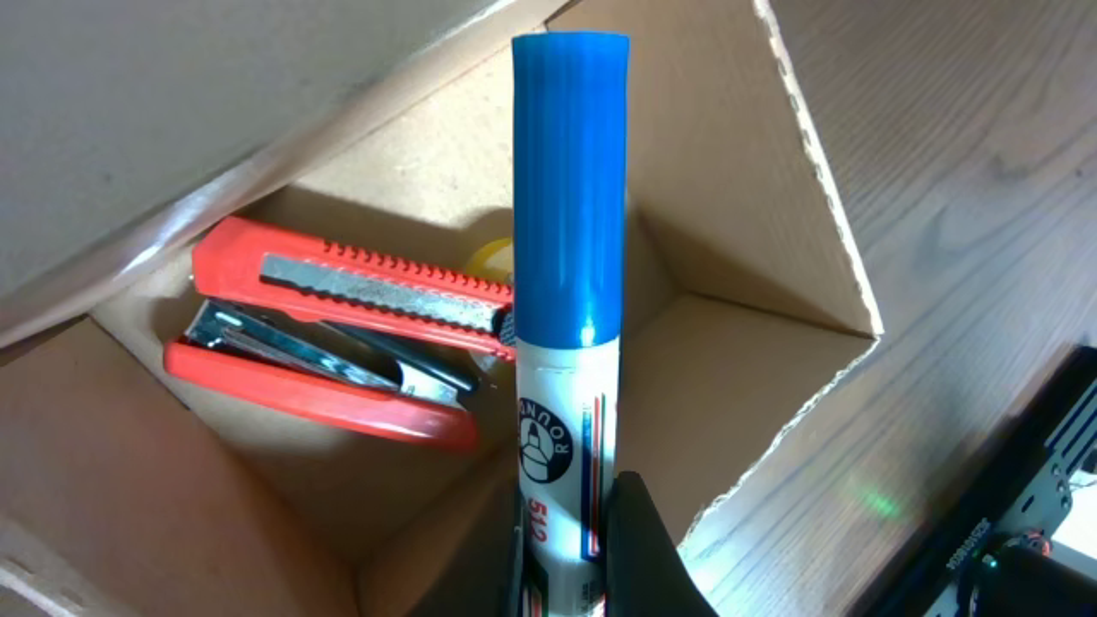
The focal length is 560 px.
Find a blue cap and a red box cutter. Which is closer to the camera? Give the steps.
Blue cap: pixel (569, 62), depth: about 6.7 cm
Red box cutter: pixel (371, 293), depth: about 17.2 cm
Depths: 6.7 < 17.2
Closer: blue cap
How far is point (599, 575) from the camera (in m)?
0.081
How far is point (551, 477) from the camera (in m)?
0.078
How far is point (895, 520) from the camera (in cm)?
36.8
